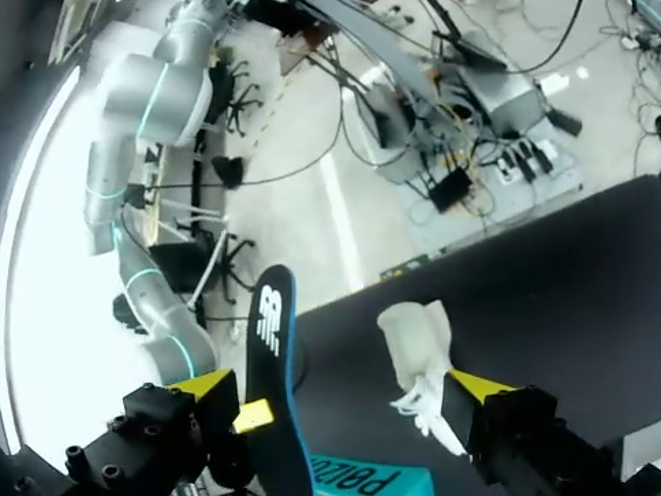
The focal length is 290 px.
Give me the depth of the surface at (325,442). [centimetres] approx. 63.0 cm
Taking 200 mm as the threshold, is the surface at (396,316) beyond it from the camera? yes
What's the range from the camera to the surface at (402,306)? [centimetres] approx. 44.5 cm
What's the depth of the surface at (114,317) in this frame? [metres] approx. 2.299 m
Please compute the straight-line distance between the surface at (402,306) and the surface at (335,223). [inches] approx. 53.2 in
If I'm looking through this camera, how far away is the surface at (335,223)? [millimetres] approx. 1772 mm
